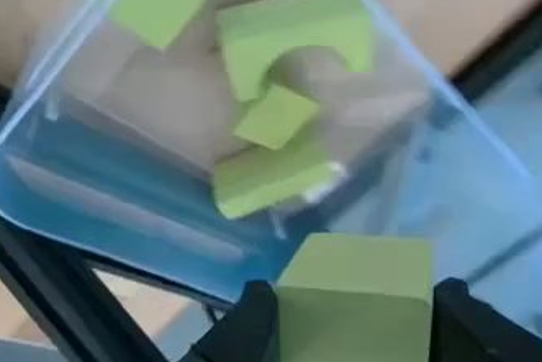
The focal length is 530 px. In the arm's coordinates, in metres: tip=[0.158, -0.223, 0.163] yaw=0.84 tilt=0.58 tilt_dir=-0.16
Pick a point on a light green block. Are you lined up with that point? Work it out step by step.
Light green block: pixel (354, 331)
Spot straight below the gripper: (346, 308)
Gap right in the picture ≈ -0.005 m
Gap up in the picture ≈ 0.013 m (measured in the arm's xy plane; from this camera angle, the point appears below the landing spot)
Picture right, in the arm's axes = (cos(yaw), sin(yaw)) = (cos(0.84), sin(0.84)) = (0.667, 0.745)
Picture up, in the arm's axes = (-sin(yaw), cos(yaw)) = (-0.745, 0.667)
Move = gap right · picture right + gap up · picture up = -0.005 · (0.667, 0.745) + 0.013 · (-0.745, 0.667) = (-0.013, 0.005) m
New position = tip + move = (0.158, -0.223) + (-0.013, 0.005) = (0.145, -0.218) m
Length of the move = √((-0.013)² + 0.005²) = 0.014 m
Lined up (within 0.02 m)? 0.014 < 0.02, so yes
